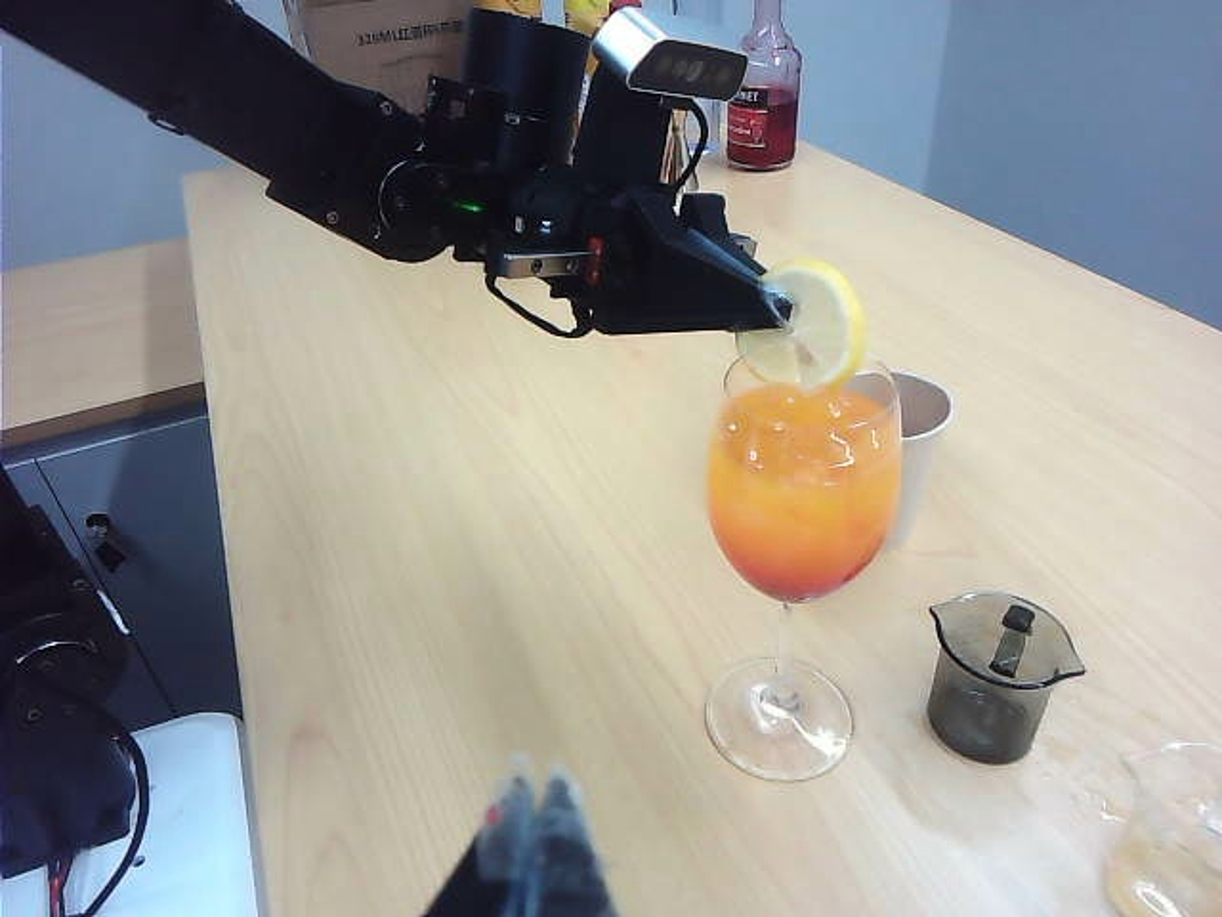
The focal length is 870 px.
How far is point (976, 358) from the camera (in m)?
0.722
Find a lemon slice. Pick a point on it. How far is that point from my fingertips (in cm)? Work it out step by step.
Where the fingertips would meet: pixel (540, 793), depth ≈ 9.6 cm
Lemon slice: pixel (816, 352), depth ≈ 33.5 cm
Ahead = object depth - fingertip depth = 33.5 - 9.6 = 23.9 cm
Right of the fingertips ≈ 8.4 cm
Down from the fingertips ≈ -7.7 cm
Straight-line distance = sqrt(ahead^2 + right^2 + down^2) = sqrt(23.9^2 + 8.4^2 + (-7.7)^2) = 26.5 cm
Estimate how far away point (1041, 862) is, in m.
0.379
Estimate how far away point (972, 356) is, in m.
0.725
